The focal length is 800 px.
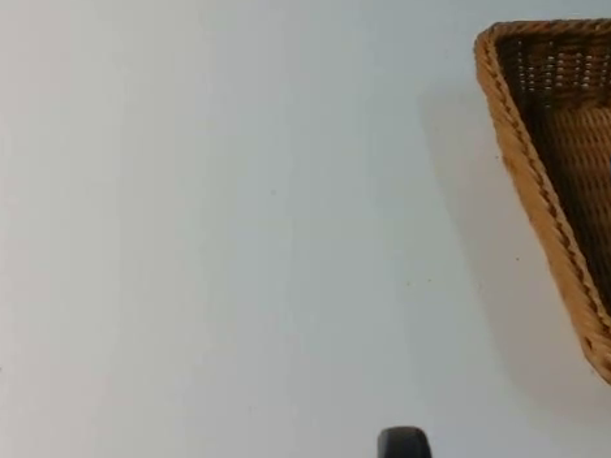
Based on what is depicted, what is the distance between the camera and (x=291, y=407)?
437 mm

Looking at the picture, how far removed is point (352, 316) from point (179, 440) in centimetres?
12.5

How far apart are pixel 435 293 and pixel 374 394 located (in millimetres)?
84

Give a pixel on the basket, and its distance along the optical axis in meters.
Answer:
(550, 214), 0.455 meters

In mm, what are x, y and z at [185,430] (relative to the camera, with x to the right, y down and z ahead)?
(-64, 107, 427)

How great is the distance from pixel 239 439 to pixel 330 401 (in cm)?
5.4

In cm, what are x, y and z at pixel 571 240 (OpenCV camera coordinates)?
(14.9, 0.6, 44.3)

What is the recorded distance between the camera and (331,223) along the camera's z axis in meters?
0.532

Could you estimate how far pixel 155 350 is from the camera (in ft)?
1.511

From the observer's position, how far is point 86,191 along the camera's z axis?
54.4 cm

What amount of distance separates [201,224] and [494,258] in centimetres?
19.3

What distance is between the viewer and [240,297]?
48.7 cm

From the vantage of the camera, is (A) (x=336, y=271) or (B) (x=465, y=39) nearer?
(A) (x=336, y=271)

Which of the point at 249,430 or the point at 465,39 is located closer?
the point at 249,430

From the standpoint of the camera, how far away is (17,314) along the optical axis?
1.559 ft

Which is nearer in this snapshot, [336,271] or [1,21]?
[336,271]

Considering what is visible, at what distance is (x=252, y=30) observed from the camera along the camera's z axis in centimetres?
67.8

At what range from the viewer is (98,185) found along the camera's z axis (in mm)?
548
